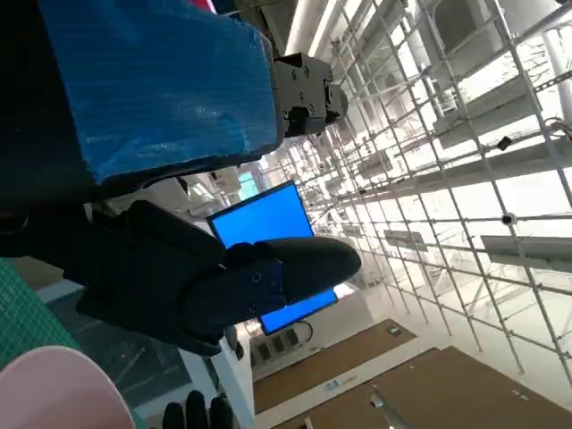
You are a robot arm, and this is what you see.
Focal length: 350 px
The range from the camera to point (545,290) is 2.87 m.
Taking depth into account, point (545,290) and point (391,113) are 2.25 m apart.
The depth gap between point (443,133) and the farther point (338,30) is 1.08 m.
Point (16,273) appears at a camera distance of 0.37 m.
The nearer to the camera, of point (496,70) and point (391,113), is point (496,70).
From the viewpoint of this photo, point (470,97) is 2.85 m away.
